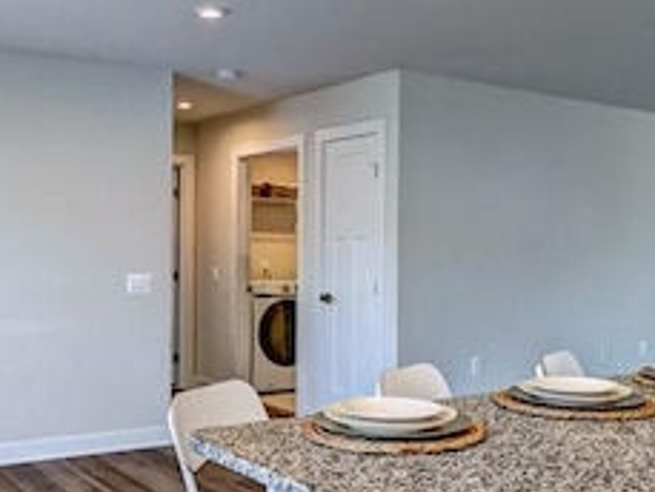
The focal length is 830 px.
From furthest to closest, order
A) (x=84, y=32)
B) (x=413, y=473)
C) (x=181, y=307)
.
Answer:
(x=181, y=307), (x=84, y=32), (x=413, y=473)

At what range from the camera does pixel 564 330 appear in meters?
6.22

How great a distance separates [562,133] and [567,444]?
4794mm

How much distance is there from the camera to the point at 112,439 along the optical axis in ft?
16.4

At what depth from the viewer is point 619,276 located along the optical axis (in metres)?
6.60

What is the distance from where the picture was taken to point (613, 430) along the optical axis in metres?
1.82

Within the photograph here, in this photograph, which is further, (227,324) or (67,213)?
(227,324)

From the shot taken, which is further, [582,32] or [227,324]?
[227,324]

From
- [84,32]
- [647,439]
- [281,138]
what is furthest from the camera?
[281,138]

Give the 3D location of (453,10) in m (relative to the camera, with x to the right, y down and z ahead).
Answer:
(0.58, -1.09, 3.87)

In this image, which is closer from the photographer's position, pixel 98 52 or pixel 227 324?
pixel 98 52

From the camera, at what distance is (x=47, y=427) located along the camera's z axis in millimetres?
4799

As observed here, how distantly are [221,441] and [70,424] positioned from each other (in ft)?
11.6

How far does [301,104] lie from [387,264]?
4.89 ft

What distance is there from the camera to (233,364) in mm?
6928

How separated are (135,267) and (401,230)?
1.68 m

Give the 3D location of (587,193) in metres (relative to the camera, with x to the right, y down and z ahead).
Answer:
(1.96, -0.40, 6.36)

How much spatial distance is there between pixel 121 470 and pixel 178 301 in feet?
9.45

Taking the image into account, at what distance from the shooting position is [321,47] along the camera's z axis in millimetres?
4601

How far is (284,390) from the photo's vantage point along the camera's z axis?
7.18 meters

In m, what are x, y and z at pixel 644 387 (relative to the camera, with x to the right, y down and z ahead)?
(0.89, 0.40, 2.36)

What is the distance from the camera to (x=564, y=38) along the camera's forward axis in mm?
4423

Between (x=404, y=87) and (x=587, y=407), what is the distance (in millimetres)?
3502
